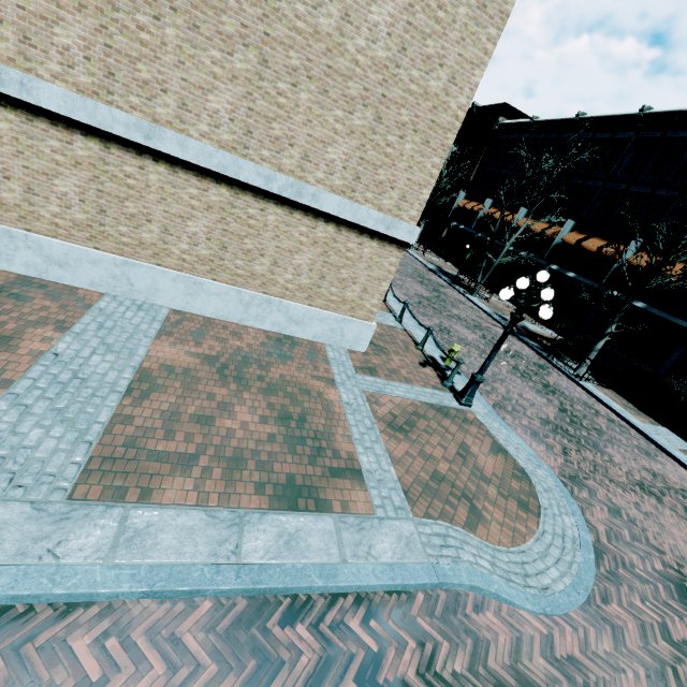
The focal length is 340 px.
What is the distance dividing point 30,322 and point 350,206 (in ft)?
20.7

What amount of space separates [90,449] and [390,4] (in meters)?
8.47

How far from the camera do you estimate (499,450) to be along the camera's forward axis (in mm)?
7816

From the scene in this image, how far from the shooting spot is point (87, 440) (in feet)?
14.2

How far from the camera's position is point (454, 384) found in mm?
9805

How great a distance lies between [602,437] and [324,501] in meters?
10.3

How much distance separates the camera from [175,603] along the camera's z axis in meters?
3.35

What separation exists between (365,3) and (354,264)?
4643mm

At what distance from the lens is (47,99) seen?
18.8 ft

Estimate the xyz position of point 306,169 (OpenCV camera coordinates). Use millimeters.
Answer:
(-764, -3598, 7086)

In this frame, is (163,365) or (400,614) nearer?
(400,614)

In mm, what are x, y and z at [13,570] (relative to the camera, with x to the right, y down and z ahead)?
(-2894, 1991, 3012)

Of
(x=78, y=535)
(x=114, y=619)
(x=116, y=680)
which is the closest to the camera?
(x=116, y=680)

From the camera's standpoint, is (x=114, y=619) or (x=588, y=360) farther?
(x=588, y=360)

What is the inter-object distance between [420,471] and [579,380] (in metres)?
12.3

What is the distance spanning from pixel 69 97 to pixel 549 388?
15504mm

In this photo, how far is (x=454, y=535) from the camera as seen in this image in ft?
16.9

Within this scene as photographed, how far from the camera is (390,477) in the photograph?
5.69 metres

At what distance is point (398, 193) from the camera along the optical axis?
25.3 feet

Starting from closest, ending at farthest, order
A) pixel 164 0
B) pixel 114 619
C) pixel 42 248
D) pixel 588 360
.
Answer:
1. pixel 114 619
2. pixel 164 0
3. pixel 42 248
4. pixel 588 360

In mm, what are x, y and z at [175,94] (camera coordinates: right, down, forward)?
(-2980, -4408, 6094)

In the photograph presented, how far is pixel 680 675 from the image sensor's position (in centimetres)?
463
